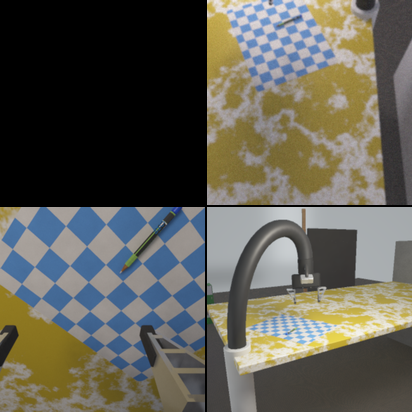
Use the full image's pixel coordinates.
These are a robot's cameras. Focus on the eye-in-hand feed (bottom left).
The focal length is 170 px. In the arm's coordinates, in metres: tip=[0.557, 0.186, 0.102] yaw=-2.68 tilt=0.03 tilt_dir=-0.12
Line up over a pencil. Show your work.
Pencil: pixel (151, 237)
Spot straight below the gripper: (85, 279)
Gap right in the picture ≈ 0.077 m
Gap up in the picture ≈ 0.054 m
Picture right, in the arm's axes = (cos(yaw), sin(yaw)) = (cos(-2.68), sin(-2.68)) = (-0.895, -0.445)
Picture up, in the arm's axes = (-sin(yaw), cos(yaw)) = (0.445, -0.895)
Move = gap right * picture right + gap up * picture up = 0.077 * (-0.895, -0.445) + 0.054 * (0.445, -0.895) = (-0.045, -0.083) m
New position = tip + move = (0.557, 0.186) + (-0.045, -0.083) = (0.512, 0.103) m
Length of the move = sqrt((-0.045)^2 + (-0.083)^2) = 0.094 m
Already lined up (within 0.02 m)? 0.094 >= 0.02, so no
